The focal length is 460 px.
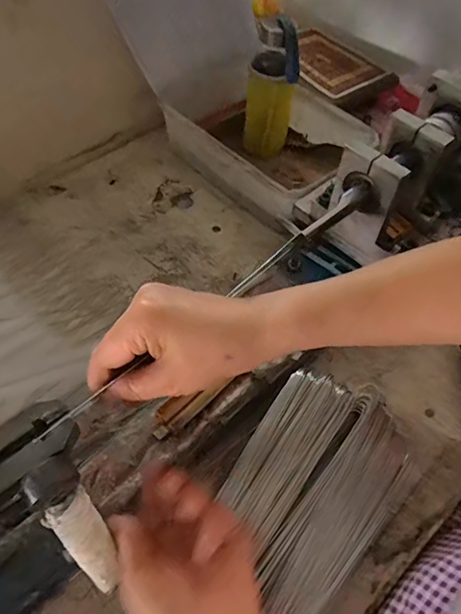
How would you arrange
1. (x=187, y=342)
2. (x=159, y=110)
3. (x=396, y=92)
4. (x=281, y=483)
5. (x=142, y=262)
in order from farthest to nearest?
(x=396, y=92), (x=159, y=110), (x=142, y=262), (x=281, y=483), (x=187, y=342)

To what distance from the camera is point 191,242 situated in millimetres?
570

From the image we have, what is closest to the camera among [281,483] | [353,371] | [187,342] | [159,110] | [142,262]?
[187,342]

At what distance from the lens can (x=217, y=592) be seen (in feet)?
0.923

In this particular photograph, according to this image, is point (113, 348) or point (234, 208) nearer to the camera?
point (113, 348)

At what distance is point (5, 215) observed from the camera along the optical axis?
1.881 feet

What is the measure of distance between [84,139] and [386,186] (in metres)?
0.440

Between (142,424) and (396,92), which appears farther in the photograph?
(396,92)

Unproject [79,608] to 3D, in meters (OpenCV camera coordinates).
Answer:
(-0.118, 0.236, 0.364)

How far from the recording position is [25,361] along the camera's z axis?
41.0 cm

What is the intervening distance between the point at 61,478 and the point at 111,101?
0.519 metres

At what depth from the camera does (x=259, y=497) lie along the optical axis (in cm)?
37.7

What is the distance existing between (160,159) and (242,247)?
185 millimetres

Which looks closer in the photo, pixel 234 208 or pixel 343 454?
pixel 343 454

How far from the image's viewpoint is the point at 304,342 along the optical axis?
29.0 cm

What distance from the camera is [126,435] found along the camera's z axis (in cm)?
39.5

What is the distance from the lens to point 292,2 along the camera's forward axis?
133.3cm

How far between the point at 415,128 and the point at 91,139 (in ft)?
1.420

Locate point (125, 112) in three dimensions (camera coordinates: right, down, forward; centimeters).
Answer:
(-14.3, -26.6, 63.5)

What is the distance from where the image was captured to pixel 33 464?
280 millimetres

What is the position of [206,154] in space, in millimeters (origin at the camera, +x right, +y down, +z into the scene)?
(-31, -192, 585)

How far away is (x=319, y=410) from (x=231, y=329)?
0.527 feet

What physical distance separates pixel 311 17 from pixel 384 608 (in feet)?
4.669
